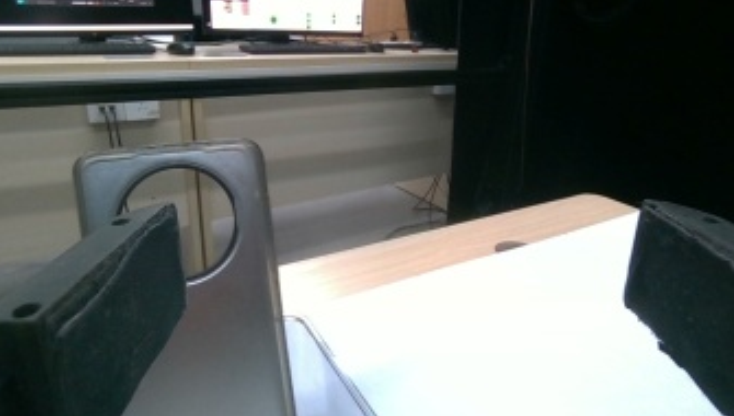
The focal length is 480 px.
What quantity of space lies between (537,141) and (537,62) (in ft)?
0.843

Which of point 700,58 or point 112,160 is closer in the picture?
point 112,160

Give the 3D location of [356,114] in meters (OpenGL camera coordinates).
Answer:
(-0.040, 0.336, -1.700)

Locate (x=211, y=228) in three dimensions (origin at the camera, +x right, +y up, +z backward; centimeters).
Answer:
(-49.9, -6.6, -151.7)

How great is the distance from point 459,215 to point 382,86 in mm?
574

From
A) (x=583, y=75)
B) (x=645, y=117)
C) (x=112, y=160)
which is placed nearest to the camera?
(x=112, y=160)

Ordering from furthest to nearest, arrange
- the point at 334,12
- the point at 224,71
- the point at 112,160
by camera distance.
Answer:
the point at 334,12, the point at 224,71, the point at 112,160

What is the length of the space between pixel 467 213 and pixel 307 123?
24.54 inches

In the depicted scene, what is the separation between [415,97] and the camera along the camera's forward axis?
6.009 feet

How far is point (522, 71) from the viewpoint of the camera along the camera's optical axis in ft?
4.762

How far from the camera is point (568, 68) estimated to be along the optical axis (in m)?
1.517

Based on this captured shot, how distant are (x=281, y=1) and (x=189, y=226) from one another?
880 millimetres

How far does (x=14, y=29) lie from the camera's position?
1.332m

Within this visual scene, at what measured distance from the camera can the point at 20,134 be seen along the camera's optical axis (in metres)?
1.127

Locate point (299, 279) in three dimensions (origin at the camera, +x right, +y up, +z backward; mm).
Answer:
(-64, -66, -445)

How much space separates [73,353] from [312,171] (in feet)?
5.353

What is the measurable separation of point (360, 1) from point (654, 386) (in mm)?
1839

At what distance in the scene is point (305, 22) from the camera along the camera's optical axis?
178.7 centimetres

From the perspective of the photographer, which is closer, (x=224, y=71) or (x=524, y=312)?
(x=524, y=312)

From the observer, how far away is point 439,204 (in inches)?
86.66

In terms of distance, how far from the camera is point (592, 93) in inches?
59.42

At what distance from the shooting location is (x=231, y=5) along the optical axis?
161.7 centimetres
